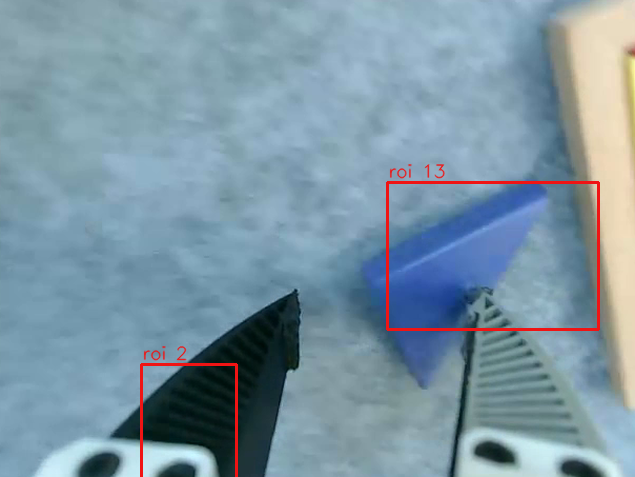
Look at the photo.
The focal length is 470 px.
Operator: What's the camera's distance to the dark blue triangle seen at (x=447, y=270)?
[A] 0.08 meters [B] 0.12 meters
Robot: B
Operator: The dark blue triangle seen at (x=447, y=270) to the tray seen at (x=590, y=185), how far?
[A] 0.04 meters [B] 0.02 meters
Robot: A
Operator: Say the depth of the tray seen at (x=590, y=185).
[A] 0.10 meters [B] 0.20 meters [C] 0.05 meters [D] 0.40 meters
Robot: A
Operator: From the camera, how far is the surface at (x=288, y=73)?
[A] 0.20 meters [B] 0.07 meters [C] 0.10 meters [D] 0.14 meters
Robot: C
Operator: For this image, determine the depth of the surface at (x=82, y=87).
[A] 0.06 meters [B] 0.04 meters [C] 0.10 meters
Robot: C
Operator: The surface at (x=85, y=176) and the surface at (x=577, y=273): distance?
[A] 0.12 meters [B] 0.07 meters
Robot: A
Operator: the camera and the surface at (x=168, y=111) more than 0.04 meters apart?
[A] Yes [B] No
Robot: A
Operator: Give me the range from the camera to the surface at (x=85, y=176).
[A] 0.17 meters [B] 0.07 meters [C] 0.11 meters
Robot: C
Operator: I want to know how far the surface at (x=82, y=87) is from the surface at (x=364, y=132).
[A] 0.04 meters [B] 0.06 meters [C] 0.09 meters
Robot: B
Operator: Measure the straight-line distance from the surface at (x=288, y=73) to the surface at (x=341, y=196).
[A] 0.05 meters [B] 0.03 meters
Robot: B
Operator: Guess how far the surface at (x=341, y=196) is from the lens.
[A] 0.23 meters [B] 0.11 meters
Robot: B
